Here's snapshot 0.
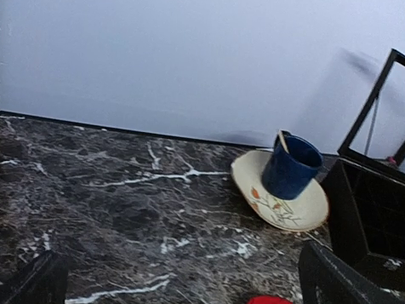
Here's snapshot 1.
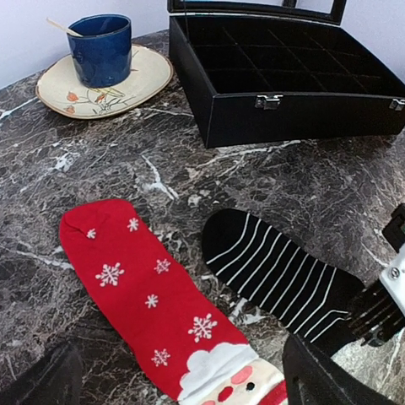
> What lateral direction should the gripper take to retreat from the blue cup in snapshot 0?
Left
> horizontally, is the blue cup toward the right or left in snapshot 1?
Left
